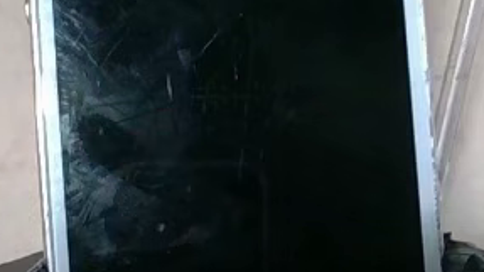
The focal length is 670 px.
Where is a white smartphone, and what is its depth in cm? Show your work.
Location: (233, 97)
Endpoints: (44, 192), (431, 166)
Size in the image = √((431 - 44)² + (192 - 166)²) = 388 px
True size ≈ 5.2 cm
Distance from the camera = focal length · true size / size in the image = 670 · 5.2 / 388 = 9.0 cm
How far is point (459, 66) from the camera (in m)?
0.111
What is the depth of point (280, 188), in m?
0.089
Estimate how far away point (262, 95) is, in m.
0.089
